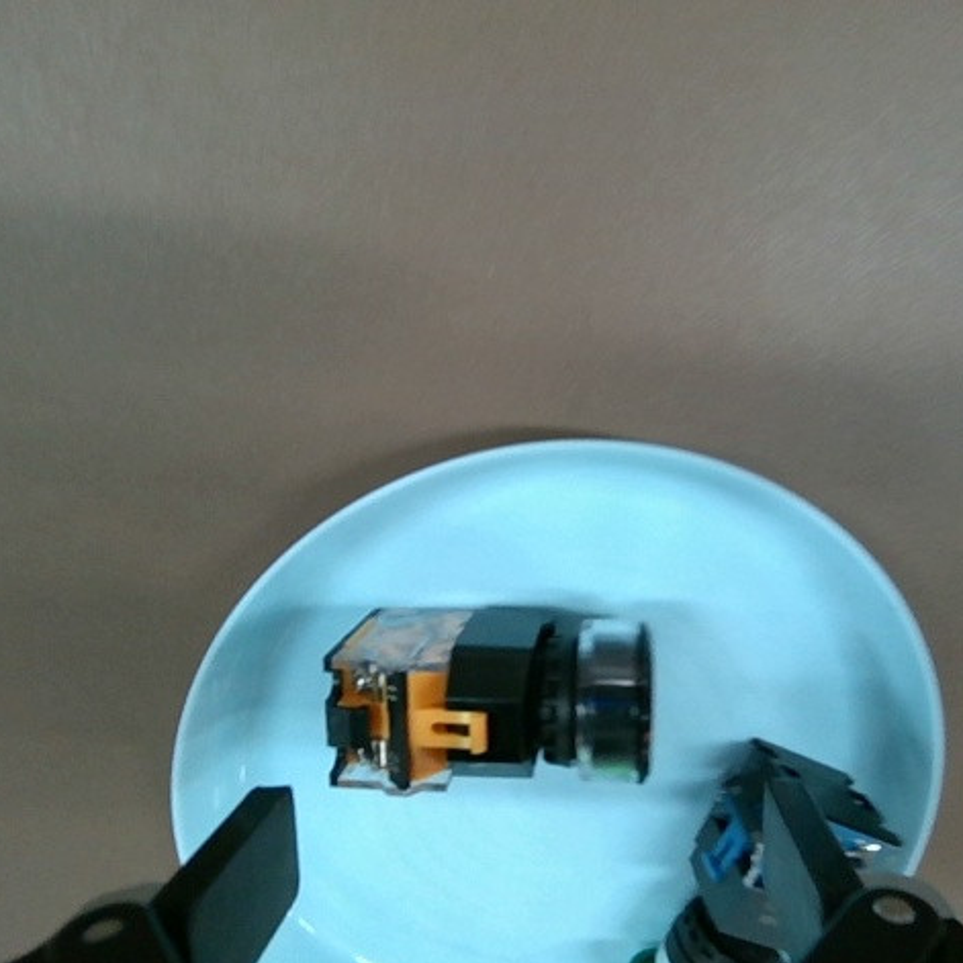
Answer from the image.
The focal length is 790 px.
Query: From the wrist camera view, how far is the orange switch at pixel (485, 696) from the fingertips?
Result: 25 mm.
